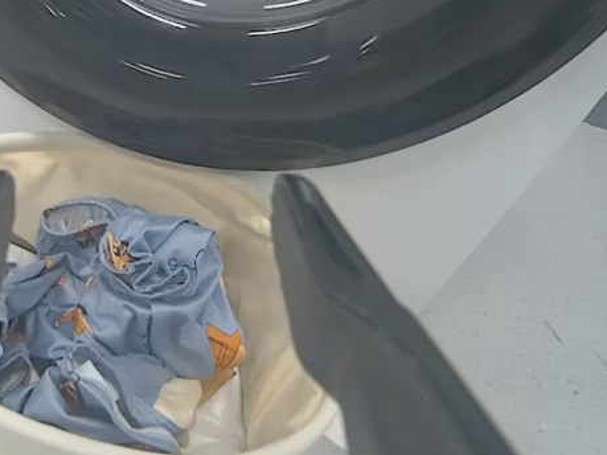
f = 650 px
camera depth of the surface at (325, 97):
18 in
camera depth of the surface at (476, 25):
16 in
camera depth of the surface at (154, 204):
21 in
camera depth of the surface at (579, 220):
43 in
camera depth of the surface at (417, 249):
24 in
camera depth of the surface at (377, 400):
3 in
